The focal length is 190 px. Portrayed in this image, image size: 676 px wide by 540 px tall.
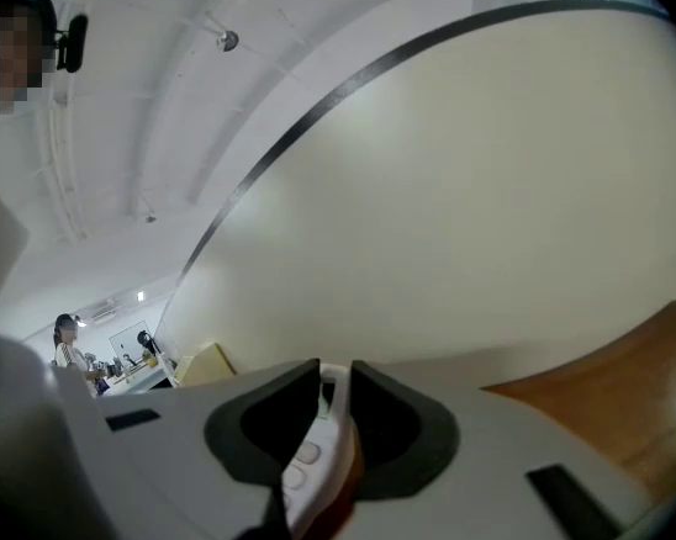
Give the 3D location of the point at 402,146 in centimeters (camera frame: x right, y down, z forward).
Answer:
(4.1, -7.7, 10.0)

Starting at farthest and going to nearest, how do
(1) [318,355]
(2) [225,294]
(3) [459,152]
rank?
(2) [225,294] > (1) [318,355] > (3) [459,152]

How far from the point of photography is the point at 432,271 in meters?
0.12

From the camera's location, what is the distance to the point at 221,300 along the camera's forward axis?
254mm

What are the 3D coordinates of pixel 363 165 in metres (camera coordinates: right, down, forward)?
(0.017, -0.070, 0.115)

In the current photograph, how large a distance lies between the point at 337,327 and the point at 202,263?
23.6 cm

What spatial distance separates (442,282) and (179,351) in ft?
3.29

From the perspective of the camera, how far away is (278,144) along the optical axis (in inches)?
5.43

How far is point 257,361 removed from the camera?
0.26m

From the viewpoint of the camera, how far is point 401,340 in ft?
0.46

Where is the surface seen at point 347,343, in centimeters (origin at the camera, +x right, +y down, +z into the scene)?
(0.9, 6.8, 16.6)

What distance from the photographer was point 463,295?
11.1cm

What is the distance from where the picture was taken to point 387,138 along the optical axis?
0.336 feet

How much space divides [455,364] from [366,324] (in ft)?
0.26

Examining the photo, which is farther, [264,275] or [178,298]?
[178,298]

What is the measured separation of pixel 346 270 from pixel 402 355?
8.6 centimetres

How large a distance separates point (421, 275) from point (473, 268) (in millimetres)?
34

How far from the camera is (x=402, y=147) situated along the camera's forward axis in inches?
3.97

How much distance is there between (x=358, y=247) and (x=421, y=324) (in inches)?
2.93

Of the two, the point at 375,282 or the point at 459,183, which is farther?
the point at 375,282

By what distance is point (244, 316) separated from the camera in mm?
234

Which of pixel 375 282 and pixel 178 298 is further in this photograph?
pixel 178 298

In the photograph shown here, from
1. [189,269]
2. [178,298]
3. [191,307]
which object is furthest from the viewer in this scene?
[178,298]
